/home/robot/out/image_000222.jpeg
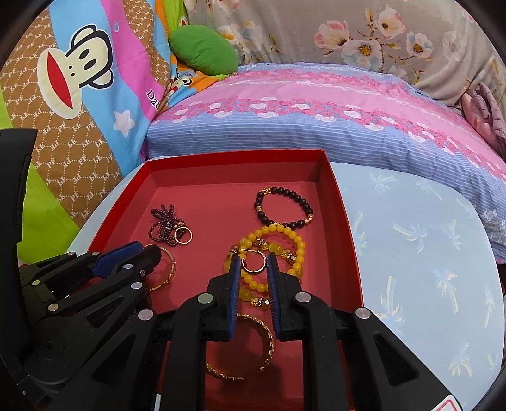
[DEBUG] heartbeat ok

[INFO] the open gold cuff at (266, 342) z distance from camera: 12.6cm
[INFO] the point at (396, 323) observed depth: 11.4cm
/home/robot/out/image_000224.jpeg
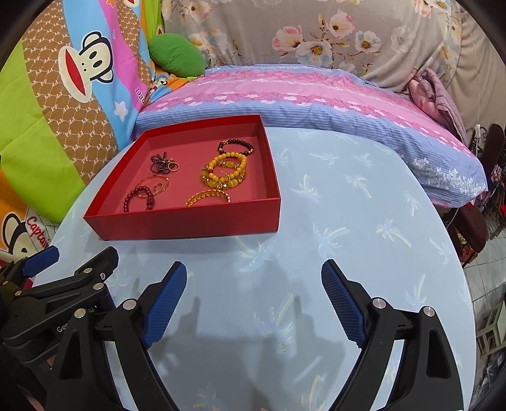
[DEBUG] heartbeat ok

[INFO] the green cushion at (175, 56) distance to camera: 63.2cm
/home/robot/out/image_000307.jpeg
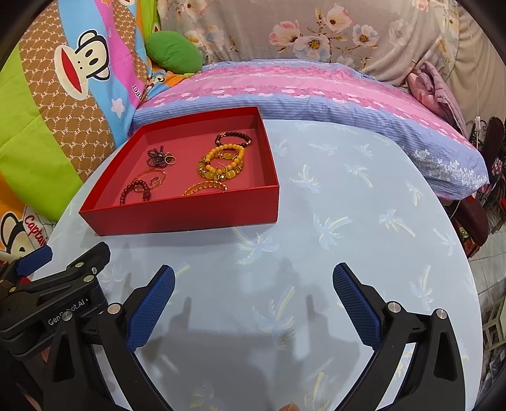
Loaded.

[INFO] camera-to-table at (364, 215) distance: 20.6cm
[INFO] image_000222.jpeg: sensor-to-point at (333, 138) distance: 28.2cm
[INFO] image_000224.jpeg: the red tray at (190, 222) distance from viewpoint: 19.1cm
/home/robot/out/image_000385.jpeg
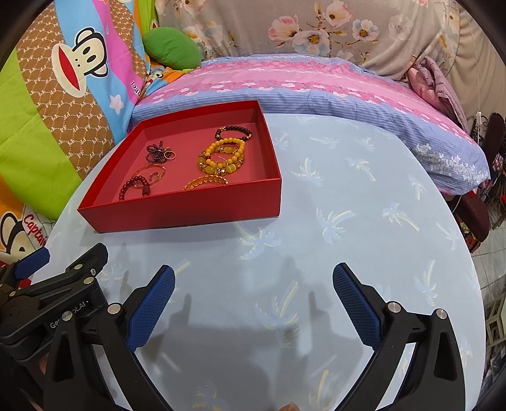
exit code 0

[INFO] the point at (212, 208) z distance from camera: 18.2cm
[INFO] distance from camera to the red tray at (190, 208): 18.0cm
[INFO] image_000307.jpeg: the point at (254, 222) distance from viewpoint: 20.2cm
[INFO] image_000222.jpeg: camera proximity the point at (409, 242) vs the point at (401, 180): the point at (409, 242)
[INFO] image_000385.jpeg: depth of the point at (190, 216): 18.8cm
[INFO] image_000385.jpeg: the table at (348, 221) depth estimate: 19.2cm
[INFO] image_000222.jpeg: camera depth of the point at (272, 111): 33.7cm
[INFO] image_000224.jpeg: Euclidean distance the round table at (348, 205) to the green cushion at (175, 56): 94.9cm
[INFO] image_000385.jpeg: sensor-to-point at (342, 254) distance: 16.9cm
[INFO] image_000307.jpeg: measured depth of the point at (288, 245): 18.8cm
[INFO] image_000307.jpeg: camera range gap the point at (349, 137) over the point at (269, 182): 11.7cm
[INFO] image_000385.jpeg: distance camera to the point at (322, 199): 21.4cm
